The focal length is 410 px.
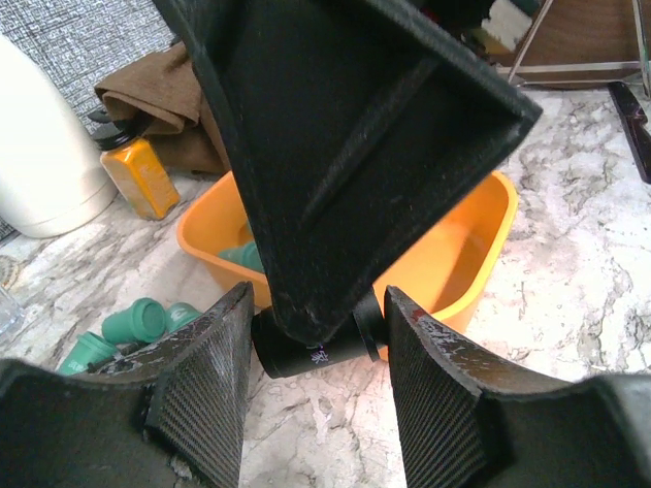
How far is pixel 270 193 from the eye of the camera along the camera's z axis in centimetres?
9.3

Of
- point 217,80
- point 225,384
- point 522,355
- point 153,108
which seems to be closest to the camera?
point 217,80

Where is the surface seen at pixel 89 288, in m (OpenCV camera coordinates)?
(-0.236, 0.044, 0.400)

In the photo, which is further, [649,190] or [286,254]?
[649,190]

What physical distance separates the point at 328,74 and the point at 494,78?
0.102 feet

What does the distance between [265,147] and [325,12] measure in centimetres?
2.9

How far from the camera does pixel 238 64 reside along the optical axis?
0.081 meters

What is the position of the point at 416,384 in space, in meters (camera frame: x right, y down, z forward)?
(0.022, 0.034, 0.097)

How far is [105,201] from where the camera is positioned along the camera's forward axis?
0.504 meters

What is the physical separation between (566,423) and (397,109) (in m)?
0.058

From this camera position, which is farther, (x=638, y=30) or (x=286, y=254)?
(x=638, y=30)

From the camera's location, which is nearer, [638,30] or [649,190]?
[649,190]

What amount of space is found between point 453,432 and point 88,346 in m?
0.307

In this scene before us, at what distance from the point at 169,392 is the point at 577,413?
0.185 feet

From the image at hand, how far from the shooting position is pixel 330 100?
83 mm

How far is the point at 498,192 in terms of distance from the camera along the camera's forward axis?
289 mm

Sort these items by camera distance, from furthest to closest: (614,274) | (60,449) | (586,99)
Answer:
1. (586,99)
2. (614,274)
3. (60,449)

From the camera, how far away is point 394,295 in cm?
13.1

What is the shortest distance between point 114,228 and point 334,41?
0.465 m

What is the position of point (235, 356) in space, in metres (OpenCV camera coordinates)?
(-0.024, 0.030, 0.107)

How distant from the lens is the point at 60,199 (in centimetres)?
46.1

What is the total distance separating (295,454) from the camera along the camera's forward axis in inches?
9.56

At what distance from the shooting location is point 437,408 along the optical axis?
3.09 inches
